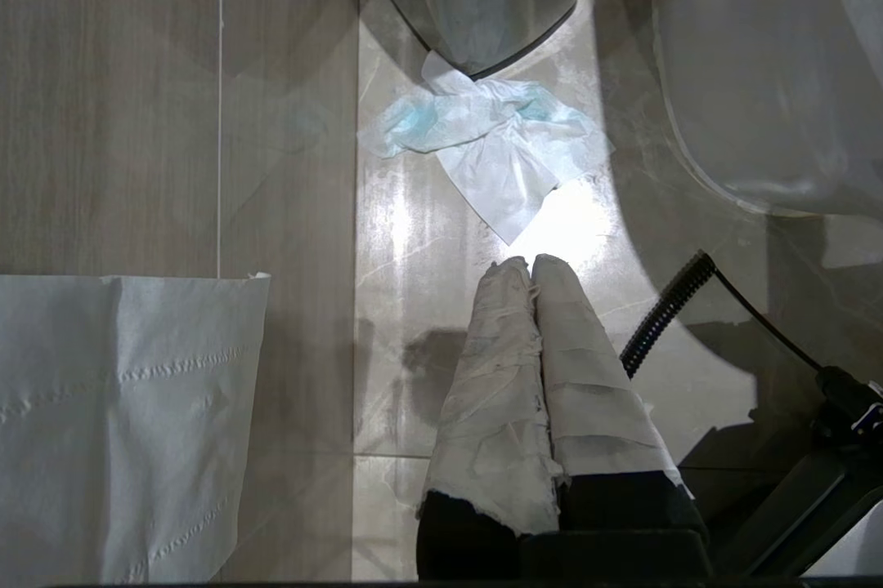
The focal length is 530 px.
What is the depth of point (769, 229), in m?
0.587
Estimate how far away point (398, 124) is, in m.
0.599
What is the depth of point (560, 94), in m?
0.590
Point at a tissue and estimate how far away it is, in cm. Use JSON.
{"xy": [515, 144], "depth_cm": 59.1}
